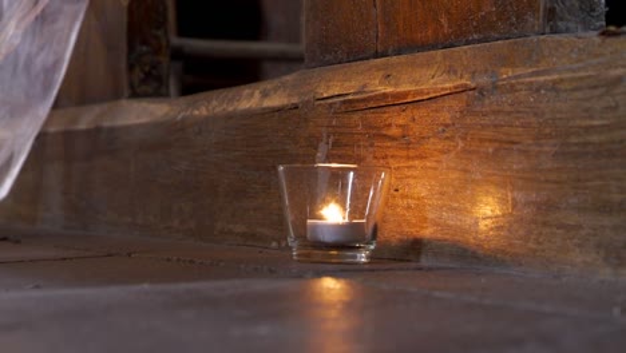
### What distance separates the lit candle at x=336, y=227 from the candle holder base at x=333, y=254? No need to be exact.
2cm

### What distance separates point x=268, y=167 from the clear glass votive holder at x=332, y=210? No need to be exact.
16cm

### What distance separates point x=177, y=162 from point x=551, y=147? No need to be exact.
41cm

